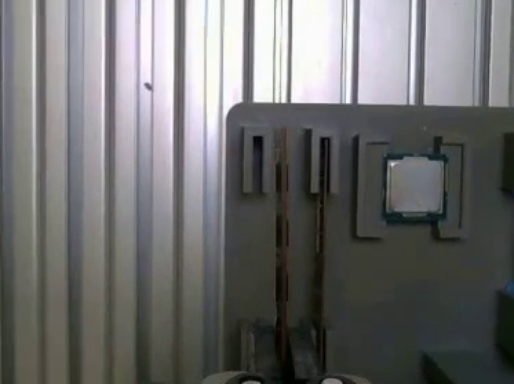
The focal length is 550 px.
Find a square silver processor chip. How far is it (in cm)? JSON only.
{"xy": [415, 176], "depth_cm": 30.0}
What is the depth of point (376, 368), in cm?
31.6
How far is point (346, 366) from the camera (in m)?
0.315
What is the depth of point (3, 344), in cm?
31.7
